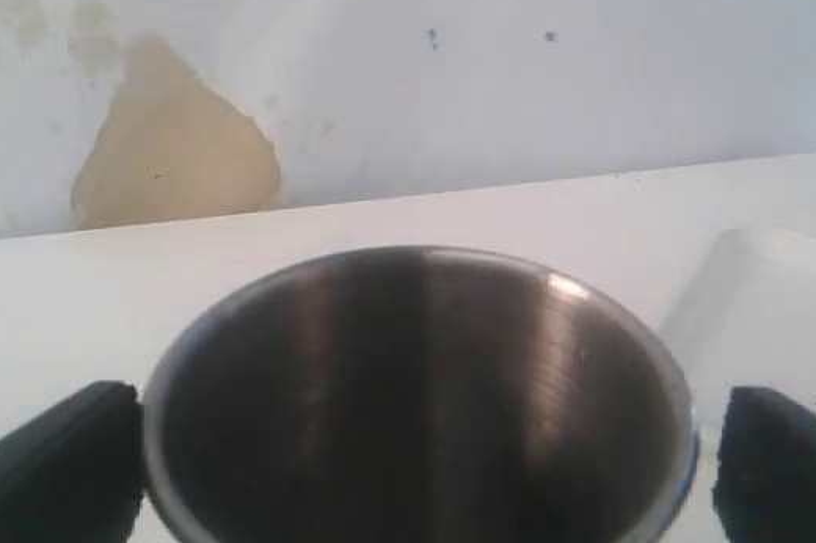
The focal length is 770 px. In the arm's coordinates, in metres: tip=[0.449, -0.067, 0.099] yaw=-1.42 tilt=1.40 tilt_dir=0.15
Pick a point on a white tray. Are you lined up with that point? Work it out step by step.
White tray: pixel (808, 317)
Where the gripper would land if lowered vertically: below the image
Gap right in the image ≈ 0.194 m
Gap up in the image ≈ 0.217 m
Image right, in the arm's axes = (cos(yaw), sin(yaw)) = (cos(-1.42), sin(-1.42)) = (0.150, -0.989)
Image up, in the arm's axes = (-sin(yaw), cos(yaw)) = (0.989, 0.150)
Move = gap right * image right + gap up * image up = 0.194 * (0.150, -0.989) + 0.217 * (0.989, 0.150) = (0.244, -0.159) m
Goal = tip + move = (0.449, -0.067) + (0.244, -0.159) = (0.693, -0.226) m
Distance to move = sqrt(0.244^2 + (-0.159)^2) = 0.291 m
Lined up (within 0.02 m)? 0.291 >= 0.02, so no
